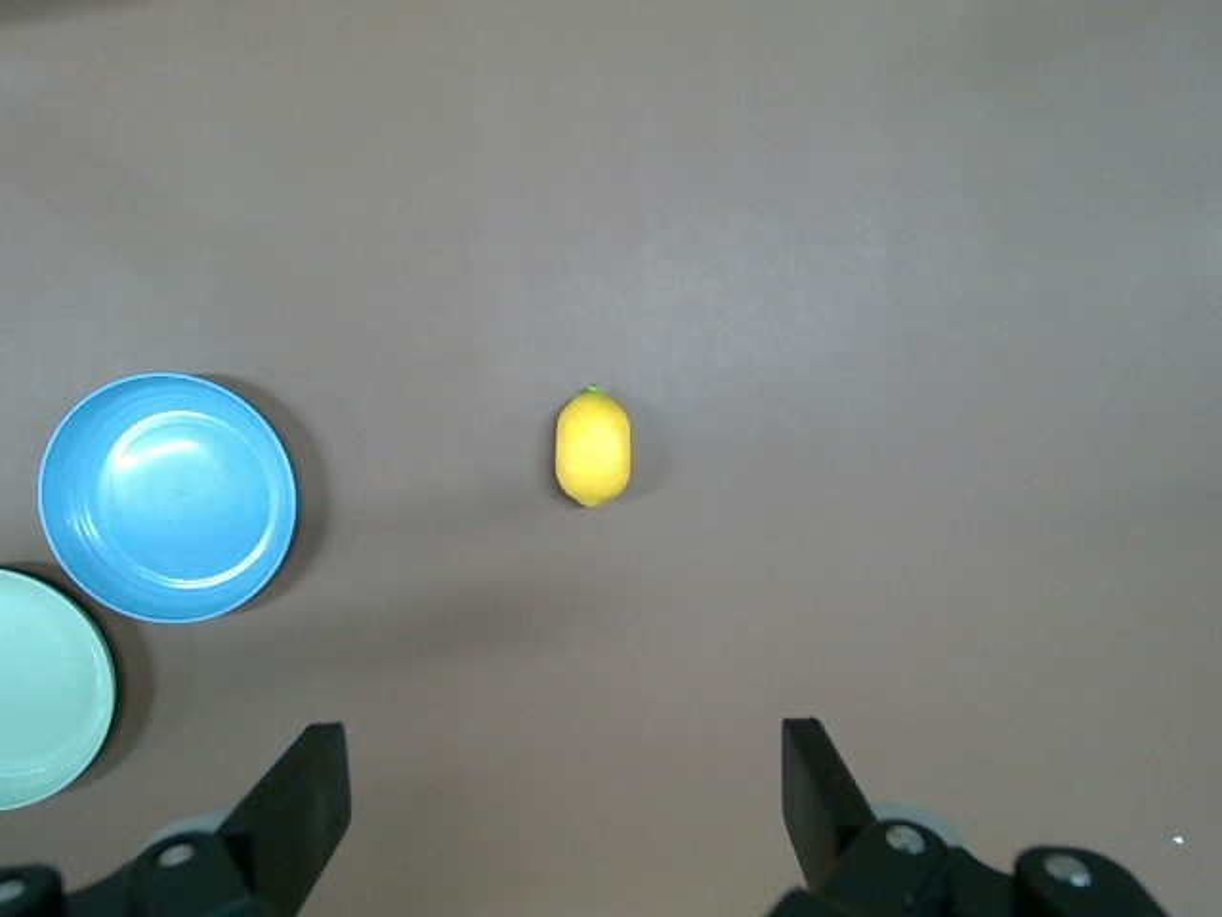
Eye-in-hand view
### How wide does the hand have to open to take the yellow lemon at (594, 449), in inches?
2.3 in

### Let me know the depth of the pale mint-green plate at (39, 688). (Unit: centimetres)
59.8 cm

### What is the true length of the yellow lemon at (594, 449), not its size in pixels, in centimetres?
9.3 cm

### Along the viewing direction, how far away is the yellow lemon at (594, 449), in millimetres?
551 mm

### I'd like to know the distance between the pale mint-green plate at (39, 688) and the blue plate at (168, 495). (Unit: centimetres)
19.3 cm

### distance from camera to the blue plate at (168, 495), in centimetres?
59.1 cm

